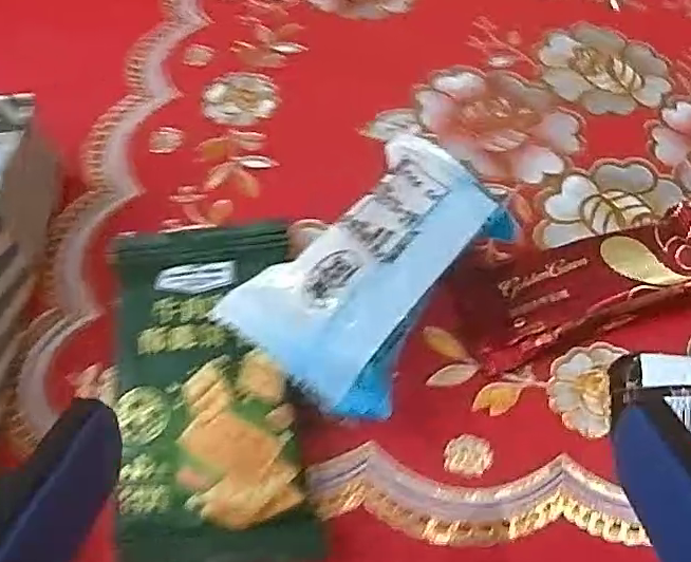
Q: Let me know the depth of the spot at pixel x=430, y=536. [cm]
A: 15.1 centimeters
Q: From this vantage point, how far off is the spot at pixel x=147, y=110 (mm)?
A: 221 millimeters
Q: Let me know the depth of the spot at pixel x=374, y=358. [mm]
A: 150 millimeters
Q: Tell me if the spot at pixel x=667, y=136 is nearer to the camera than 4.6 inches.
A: No
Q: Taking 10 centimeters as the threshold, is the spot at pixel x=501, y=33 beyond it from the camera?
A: Yes
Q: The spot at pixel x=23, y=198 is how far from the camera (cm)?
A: 17.3 centimeters
